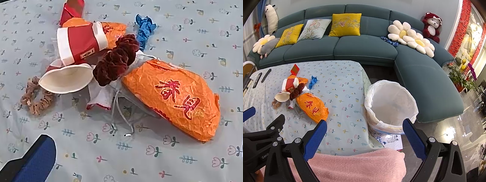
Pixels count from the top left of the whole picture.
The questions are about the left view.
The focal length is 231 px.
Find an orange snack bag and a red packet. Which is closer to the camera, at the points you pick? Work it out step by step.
Orange snack bag: at (176, 96), depth ~ 32.1 cm
Red packet: at (71, 6), depth ~ 50.4 cm
Depths: 32.1 < 50.4
Closer to the camera: orange snack bag
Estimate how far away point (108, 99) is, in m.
0.35
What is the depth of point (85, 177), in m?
0.31
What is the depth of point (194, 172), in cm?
29.6
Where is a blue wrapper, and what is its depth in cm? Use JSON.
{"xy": [144, 26], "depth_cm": 45.7}
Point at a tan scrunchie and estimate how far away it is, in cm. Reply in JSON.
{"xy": [36, 96], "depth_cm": 40.6}
